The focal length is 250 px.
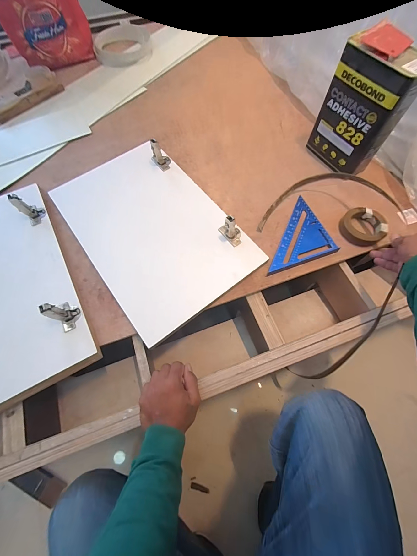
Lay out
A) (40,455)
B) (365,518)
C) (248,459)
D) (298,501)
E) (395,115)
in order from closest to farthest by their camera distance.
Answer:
(365,518) → (298,501) → (40,455) → (395,115) → (248,459)

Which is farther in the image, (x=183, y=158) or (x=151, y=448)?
(x=183, y=158)

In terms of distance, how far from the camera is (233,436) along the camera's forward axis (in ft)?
2.318

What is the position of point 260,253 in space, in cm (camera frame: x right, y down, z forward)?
(11.7, -5.5, 55.6)

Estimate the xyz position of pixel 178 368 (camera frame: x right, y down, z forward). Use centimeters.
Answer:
(-5.7, 17.2, 46.6)

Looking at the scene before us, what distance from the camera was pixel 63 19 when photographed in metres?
0.782

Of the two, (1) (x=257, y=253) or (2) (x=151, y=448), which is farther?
(1) (x=257, y=253)

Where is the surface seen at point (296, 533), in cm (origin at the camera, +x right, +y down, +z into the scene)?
(12.3, 35.8, 34.4)

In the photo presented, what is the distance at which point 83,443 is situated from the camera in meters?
0.437

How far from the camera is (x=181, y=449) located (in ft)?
1.332

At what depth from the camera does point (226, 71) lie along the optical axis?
0.830m

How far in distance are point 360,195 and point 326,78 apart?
0.351 m

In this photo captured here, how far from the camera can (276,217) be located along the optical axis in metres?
0.622

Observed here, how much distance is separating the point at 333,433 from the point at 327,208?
20.14 inches

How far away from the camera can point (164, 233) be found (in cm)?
59.6

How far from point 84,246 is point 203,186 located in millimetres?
340

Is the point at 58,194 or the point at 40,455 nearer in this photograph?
the point at 40,455

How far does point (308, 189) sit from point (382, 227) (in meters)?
0.207

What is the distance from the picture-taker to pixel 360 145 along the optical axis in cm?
58.5

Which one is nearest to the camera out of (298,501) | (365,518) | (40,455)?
(365,518)

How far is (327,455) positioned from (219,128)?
0.823 meters

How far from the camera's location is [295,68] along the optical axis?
761mm

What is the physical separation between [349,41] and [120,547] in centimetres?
90.0
